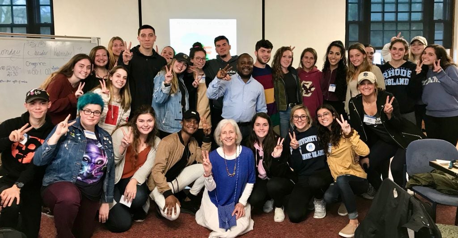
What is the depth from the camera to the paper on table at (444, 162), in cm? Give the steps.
Edge pixels: (435, 161), (450, 162)
Real size parallel to the image plane: about 11.0 cm
Size in pixels = sqrt((450 - 435)^2 + (162 - 161)^2) = 15 px
Focal length: about 340 px
Distance from the camera = focal length * real size / size in pixels = 340 * 11.0 / 15 = 249.3 cm
